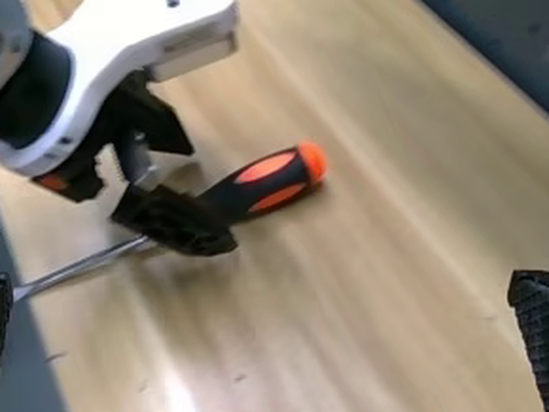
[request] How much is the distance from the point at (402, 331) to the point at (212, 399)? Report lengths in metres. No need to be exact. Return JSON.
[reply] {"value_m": 0.09}
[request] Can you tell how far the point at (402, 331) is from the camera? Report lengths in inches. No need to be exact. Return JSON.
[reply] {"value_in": 14}
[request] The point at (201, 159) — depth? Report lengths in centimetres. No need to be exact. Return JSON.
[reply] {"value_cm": 43}
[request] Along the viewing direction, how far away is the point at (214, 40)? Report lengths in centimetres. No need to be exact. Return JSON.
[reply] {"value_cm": 31}
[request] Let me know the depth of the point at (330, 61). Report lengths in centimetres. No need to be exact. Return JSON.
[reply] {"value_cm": 47}
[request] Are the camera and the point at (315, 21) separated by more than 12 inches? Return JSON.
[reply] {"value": true}
